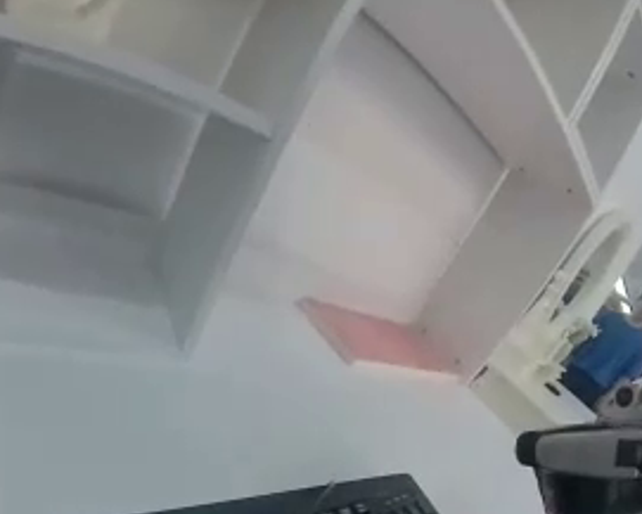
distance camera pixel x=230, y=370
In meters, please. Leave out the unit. 0.38
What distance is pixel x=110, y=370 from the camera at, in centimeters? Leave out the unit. 28
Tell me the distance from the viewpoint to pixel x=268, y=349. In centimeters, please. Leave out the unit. 47
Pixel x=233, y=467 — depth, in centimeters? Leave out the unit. 26
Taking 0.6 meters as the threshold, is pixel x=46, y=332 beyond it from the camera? No.
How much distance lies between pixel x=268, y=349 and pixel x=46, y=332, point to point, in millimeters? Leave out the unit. 275
